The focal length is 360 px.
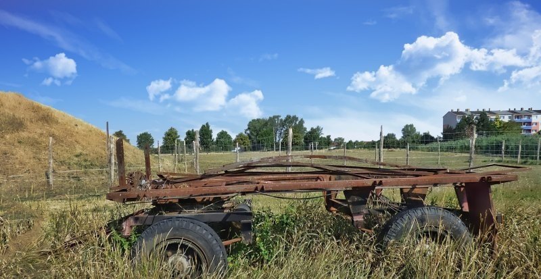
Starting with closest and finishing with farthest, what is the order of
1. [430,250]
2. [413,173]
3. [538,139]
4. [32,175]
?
[430,250] → [413,173] → [32,175] → [538,139]

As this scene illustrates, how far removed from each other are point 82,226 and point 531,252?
5618mm

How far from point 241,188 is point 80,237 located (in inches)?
83.9

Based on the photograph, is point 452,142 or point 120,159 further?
point 452,142

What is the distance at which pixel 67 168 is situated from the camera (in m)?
23.3

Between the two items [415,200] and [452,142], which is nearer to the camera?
[415,200]

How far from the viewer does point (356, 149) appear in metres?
35.0

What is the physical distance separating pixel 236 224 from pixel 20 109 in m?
33.1

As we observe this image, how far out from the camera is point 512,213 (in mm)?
5066

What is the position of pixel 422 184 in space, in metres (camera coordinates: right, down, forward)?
(1.63, 0.49, 3.90)

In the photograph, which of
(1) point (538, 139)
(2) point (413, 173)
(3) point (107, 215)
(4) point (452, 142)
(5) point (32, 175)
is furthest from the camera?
(4) point (452, 142)

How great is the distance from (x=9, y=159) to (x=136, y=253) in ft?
79.6

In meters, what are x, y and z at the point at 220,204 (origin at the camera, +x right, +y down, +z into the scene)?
(-0.63, 0.82, 4.61)

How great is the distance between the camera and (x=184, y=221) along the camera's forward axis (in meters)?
3.59

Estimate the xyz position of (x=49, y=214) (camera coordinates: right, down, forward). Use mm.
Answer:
(-4087, 1385, 6699)

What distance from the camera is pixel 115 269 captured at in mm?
3406

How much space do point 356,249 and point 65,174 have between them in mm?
20312

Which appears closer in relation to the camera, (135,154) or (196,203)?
(196,203)

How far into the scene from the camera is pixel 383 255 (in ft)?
12.3

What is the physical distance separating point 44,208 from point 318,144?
30.6 m

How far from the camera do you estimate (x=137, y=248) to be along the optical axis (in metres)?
3.56

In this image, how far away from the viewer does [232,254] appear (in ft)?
12.9

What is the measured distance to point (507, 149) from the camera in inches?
1088
